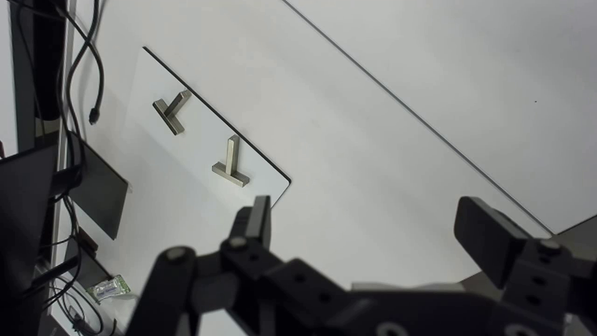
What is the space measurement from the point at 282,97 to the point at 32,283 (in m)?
0.800

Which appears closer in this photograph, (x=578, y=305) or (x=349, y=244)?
(x=578, y=305)

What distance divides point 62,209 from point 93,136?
43.2 cm

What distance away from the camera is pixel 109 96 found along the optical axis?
63.5cm

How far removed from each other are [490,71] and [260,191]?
13.38 inches

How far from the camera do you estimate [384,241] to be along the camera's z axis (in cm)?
44.8

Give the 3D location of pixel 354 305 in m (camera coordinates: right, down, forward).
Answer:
(0.013, 0.032, 0.081)

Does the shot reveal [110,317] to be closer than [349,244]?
No

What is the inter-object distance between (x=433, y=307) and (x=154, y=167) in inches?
25.53

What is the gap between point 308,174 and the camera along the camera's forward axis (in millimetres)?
467

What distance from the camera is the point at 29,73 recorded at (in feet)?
2.672

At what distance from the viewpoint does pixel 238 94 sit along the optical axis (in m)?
0.472

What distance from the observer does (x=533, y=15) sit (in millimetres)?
272

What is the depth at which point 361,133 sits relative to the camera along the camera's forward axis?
1.311ft

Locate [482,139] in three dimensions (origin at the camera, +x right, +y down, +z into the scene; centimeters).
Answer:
(18.0, -2.8, 33.5)

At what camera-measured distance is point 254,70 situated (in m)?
0.441

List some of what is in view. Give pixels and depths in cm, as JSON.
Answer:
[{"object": "white panel", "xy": [182, 149], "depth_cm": 58.7}]

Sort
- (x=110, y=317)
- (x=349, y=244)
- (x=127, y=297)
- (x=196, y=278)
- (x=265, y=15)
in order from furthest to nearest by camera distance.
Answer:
(x=110, y=317) > (x=127, y=297) > (x=349, y=244) > (x=265, y=15) > (x=196, y=278)
